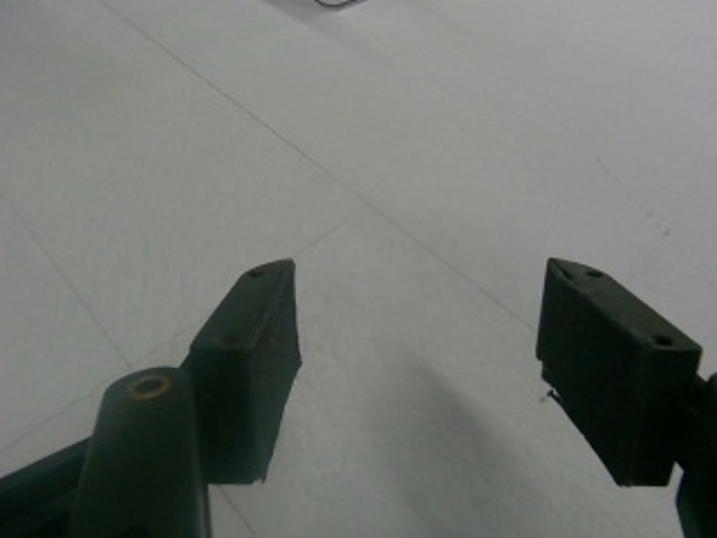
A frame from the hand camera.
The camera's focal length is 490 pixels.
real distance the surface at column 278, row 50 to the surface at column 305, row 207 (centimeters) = 11
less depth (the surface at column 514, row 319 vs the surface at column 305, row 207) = surface at column 514, row 319
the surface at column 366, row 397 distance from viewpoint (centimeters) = 13
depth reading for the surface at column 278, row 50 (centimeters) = 24
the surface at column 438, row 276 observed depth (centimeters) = 16
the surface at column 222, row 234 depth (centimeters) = 17
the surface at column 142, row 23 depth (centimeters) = 25
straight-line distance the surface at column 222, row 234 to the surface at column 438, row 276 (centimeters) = 7
